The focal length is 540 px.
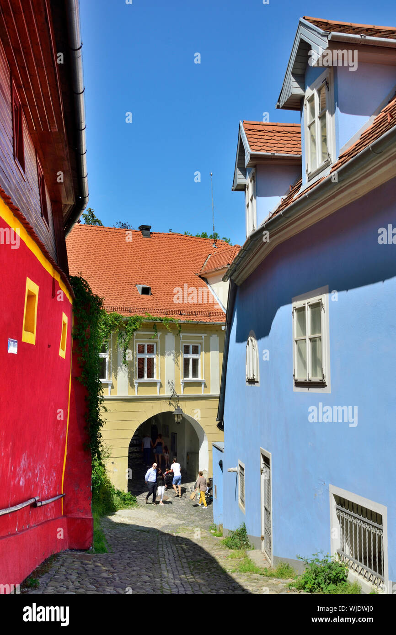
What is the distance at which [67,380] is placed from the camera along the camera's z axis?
999cm

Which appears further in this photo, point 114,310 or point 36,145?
point 114,310

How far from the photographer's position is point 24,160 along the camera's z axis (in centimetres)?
675

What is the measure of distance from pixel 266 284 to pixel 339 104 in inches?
140

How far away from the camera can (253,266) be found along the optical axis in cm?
1073

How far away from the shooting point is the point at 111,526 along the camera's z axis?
51.5ft

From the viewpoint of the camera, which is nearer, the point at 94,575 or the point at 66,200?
the point at 94,575

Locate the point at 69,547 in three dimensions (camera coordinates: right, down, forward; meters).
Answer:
(-2.31, 4.15, 9.79)

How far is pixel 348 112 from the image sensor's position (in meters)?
7.13

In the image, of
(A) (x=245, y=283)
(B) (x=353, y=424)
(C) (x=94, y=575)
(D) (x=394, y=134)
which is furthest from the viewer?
(A) (x=245, y=283)

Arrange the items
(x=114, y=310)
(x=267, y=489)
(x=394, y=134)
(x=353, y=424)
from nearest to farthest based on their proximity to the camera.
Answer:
(x=394, y=134) → (x=353, y=424) → (x=267, y=489) → (x=114, y=310)

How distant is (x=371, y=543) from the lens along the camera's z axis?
217 inches

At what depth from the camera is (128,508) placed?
19.2 m

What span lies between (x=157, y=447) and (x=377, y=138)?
20235 millimetres

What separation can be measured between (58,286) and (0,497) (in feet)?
12.1

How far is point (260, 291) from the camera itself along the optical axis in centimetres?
1043

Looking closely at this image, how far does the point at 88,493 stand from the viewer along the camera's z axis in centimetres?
1026

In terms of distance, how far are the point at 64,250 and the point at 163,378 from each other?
11.5 metres

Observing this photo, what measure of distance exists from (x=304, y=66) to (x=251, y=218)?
3.69 meters

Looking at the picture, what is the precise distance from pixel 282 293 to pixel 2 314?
5.05 m

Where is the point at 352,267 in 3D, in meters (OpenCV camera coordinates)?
(1.80, -0.58, 6.32)

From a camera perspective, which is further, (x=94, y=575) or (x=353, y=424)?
(x=94, y=575)

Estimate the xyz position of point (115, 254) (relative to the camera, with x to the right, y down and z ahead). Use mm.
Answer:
(-3748, -2840, 24531)
